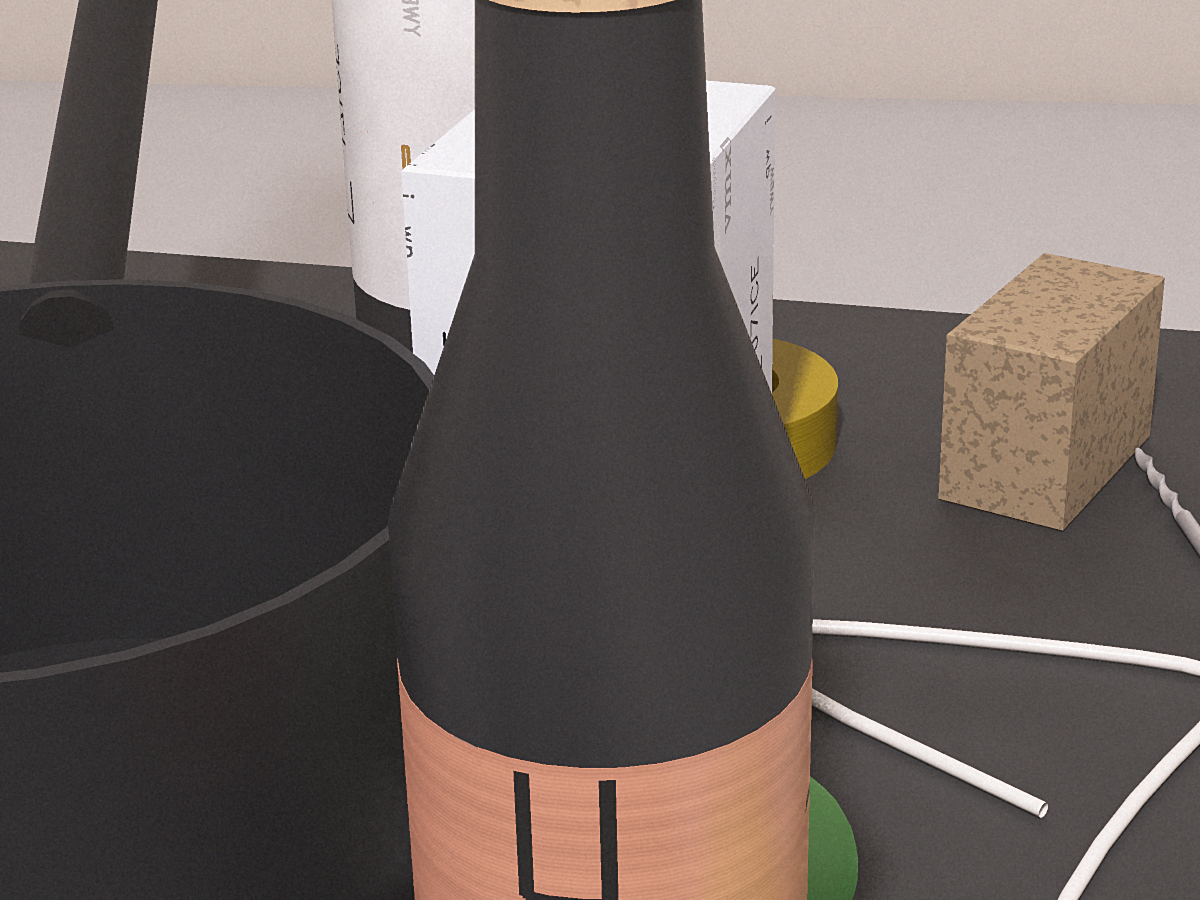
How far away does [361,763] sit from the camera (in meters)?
0.41

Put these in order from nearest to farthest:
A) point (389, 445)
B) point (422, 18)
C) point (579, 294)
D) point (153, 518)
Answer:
1. point (579, 294)
2. point (389, 445)
3. point (153, 518)
4. point (422, 18)

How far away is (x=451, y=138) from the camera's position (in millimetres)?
508

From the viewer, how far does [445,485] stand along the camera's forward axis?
0.996 ft

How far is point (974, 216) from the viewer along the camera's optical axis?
9.361ft

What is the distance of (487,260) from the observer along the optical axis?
29.7 centimetres

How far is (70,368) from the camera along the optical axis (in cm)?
52.2

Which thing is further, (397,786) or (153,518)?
(153,518)

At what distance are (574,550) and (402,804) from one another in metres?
0.15

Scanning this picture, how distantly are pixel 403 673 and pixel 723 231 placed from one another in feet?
0.69

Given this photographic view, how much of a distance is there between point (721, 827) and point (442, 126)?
1.074ft

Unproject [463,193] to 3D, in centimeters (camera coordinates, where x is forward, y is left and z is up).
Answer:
(49.0, 2.9, 5.5)

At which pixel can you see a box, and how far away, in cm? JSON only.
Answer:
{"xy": [1049, 389], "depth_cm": 58.1}

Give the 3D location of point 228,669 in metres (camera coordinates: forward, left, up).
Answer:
(0.383, 0.062, -0.037)

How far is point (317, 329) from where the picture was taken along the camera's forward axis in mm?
498

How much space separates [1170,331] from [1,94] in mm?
2917

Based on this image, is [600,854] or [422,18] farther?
[422,18]

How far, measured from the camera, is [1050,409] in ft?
1.92
